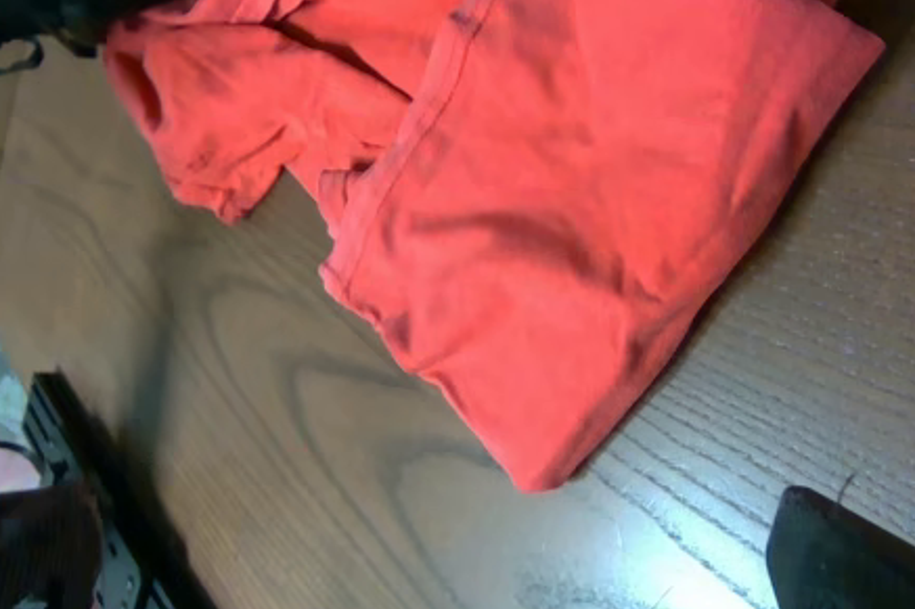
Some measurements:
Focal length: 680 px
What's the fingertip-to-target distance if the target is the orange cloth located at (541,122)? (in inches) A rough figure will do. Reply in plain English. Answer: Estimated at 7 inches.
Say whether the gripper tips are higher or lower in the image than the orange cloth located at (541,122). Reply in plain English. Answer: The gripper tips are lower in the image.
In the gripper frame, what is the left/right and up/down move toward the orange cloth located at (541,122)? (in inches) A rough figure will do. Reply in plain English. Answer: It's 1 inch right and 1 inch up.
